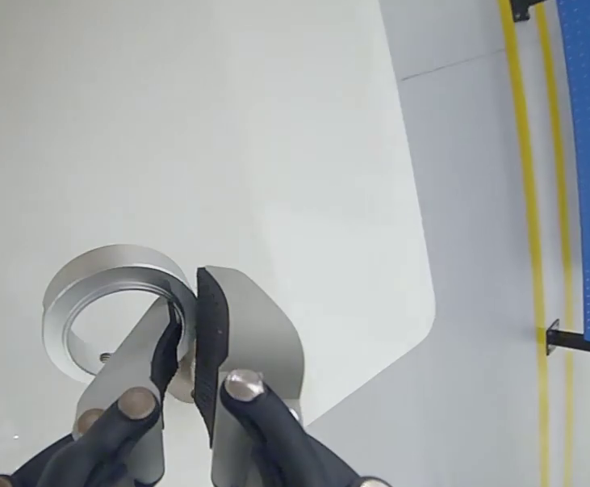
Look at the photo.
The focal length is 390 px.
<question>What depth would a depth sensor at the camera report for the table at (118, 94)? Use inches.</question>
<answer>8.1 inches.</answer>
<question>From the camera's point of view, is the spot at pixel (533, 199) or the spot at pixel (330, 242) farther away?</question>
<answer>The spot at pixel (533, 199).</answer>
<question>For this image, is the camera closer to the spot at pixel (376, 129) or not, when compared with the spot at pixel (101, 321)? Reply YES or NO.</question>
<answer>NO.</answer>
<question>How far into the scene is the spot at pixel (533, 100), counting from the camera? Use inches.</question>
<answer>68.1 inches.</answer>
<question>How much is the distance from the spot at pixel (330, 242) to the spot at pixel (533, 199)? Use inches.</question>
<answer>68.8 inches.</answer>
